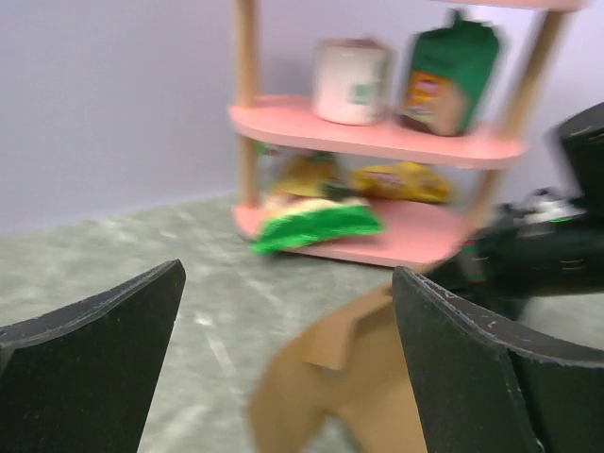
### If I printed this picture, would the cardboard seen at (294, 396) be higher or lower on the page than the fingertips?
lower

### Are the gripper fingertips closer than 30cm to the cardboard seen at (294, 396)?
yes

